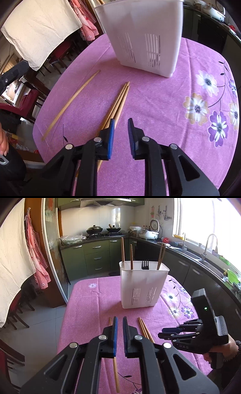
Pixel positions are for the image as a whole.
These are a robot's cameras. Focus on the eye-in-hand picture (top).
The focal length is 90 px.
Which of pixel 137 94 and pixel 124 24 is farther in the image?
pixel 137 94

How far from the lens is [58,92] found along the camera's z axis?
10.11 inches

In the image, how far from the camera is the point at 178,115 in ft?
0.45

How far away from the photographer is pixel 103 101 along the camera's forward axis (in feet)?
0.63

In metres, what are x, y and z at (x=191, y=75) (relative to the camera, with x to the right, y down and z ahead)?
(0.164, -0.055, 0.160)

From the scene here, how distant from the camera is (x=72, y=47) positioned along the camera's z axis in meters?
1.41

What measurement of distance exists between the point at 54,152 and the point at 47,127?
0.08 m

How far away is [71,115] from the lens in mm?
200

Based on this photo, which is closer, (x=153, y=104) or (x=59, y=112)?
(x=153, y=104)

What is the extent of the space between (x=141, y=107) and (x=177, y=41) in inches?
5.01

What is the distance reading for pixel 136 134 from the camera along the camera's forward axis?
0.09 m

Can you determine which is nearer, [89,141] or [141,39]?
[89,141]

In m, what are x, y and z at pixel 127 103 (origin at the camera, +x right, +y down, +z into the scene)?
(0.015, 0.008, 0.174)

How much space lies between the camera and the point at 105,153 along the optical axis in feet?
0.23

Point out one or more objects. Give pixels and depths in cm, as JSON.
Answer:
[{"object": "pink floral tablecloth", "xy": [158, 105], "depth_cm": 15.6}]

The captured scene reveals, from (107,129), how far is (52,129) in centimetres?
20.5

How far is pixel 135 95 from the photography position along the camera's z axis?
178mm
